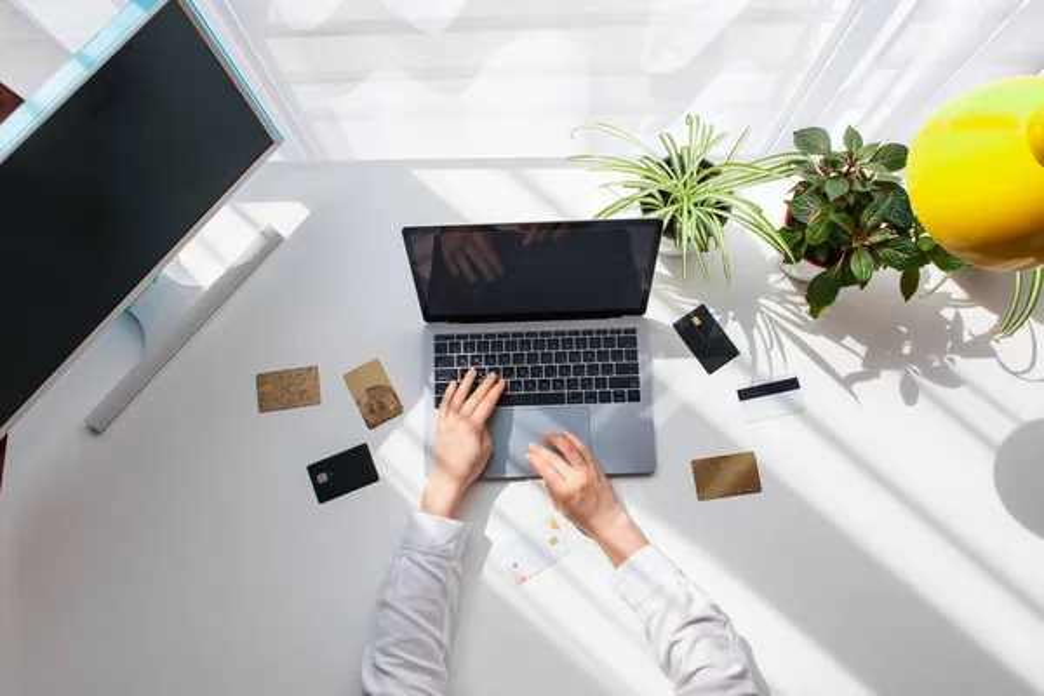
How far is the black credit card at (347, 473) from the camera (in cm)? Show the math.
Opposite edges: (311, 485), (373, 461)
Physical size ≈ 10.3 cm
Size in the image = √((373 − 311)² + (485 − 461)²) = 66 px
Focal length ≈ 680 px
Distance = focal length × physical size / size in the image = 680 × 10.3 / 66 = 106.1 cm
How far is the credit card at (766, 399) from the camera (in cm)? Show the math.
Opposite edges: (740, 405), (801, 392)
Physical size ≈ 9.9 cm
Size in the image = √((801 − 740)² + (405 − 392)²) = 62 px
Distance = focal length × physical size / size in the image = 680 × 9.9 / 62 = 108.6 cm
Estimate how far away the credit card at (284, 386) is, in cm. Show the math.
Opposite edges: (256, 393), (320, 384)
Physical size ≈ 10.6 cm
Size in the image = √((320 − 256)² + (393 − 384)²) = 65 px
Distance = focal length × physical size / size in the image = 680 × 10.6 / 65 = 110.9 cm
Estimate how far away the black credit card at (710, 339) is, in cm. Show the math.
Opposite edges: (686, 313), (724, 365)
Physical size ≈ 10.5 cm
Size in the image = √((724 − 686)² + (365 − 313)²) = 64 px
Distance = focal length × physical size / size in the image = 680 × 10.5 / 64 = 111.6 cm
